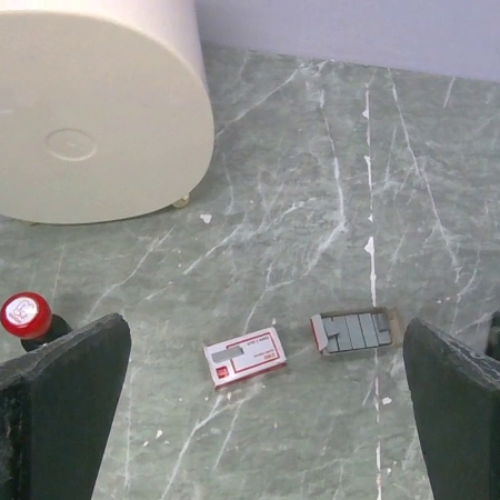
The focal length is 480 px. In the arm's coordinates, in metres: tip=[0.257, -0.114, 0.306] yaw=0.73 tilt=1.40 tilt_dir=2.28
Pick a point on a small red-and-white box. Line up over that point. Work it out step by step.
Small red-and-white box: at (245, 356)
Spot straight below the gripper: (231, 458)
Gap right in the image: about 0.005 m
Gap up in the image: about 0.085 m
Image right, in the arm's axes = (cos(yaw), sin(yaw)) = (cos(0.73), sin(0.73)) = (0.745, 0.667)
Image up, in the arm's axes = (-sin(yaw), cos(yaw)) = (-0.667, 0.745)
Move = gap right * image right + gap up * image up = 0.005 * (0.745, 0.667) + 0.085 * (-0.667, 0.745) = (-0.053, 0.067) m
Target = tip + move = (0.257, -0.114) + (-0.053, 0.067) = (0.204, -0.047) m
Distance to move = sqrt((-0.053)^2 + 0.067^2) = 0.085 m
Already lined up (within 0.02 m)? 0.085 >= 0.02, so no
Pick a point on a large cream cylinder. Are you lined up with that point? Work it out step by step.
Large cream cylinder: at (41, 95)
Spot straight below the gripper: (231, 458)
Gap right in the image: about -0.152 m
Gap up in the image: about 0.205 m
Image right, in the arm's axes = (cos(yaw), sin(yaw)) = (cos(0.73), sin(0.73)) = (0.745, 0.667)
Image up, in the arm's axes = (-sin(yaw), cos(yaw)) = (-0.667, 0.745)
Move = gap right * image right + gap up * image up = -0.152 * (0.745, 0.667) + 0.205 * (-0.667, 0.745) = (-0.250, 0.051) m
Target = tip + move = (0.257, -0.114) + (-0.250, 0.051) = (0.007, -0.063) m
Distance to move = sqrt((-0.250)^2 + 0.051^2) = 0.255 m
Lined up (within 0.02 m)? 0.255 >= 0.02, so no
